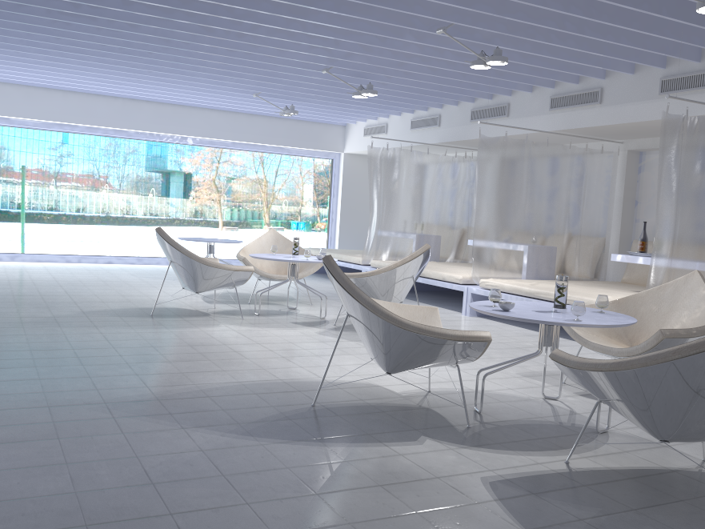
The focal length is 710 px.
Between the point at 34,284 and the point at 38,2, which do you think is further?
the point at 34,284

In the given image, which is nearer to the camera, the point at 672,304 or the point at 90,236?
the point at 672,304

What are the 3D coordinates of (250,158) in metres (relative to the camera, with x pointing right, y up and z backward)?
(-1.89, 1.96, -13.15)

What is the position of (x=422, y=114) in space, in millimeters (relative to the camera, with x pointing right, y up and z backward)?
(984, 2094, -9945)

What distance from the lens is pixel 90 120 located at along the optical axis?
399 inches

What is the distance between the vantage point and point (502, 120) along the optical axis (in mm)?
8428

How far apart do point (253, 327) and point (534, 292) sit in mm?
2568

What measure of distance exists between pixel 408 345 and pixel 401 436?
0.41 meters

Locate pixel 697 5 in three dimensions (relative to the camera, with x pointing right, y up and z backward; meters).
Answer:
(1.95, 1.46, -4.03)

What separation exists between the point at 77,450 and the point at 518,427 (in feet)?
6.48

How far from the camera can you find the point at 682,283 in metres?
4.38

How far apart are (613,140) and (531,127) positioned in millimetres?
1017

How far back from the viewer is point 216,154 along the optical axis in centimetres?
1284

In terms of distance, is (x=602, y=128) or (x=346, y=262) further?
(x=346, y=262)

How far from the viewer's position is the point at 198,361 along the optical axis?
4.37m

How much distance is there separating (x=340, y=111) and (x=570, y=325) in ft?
25.2

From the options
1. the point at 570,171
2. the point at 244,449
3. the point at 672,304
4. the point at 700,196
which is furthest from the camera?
the point at 570,171

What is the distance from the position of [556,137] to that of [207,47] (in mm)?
4040

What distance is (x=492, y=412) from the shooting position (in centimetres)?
364

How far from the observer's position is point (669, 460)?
3.05 m

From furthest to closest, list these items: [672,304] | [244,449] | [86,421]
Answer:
[672,304]
[86,421]
[244,449]

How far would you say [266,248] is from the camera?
25.3ft

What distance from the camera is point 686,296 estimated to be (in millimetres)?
4306
